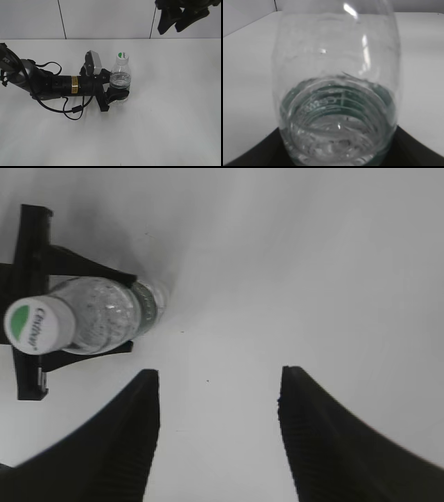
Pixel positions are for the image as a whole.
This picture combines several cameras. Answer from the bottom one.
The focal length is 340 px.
What's the straight-line gap from fingertip to the bottle at (111,314)? A rough figure will do.
The fingertips are 16 cm from the bottle at (111,314).

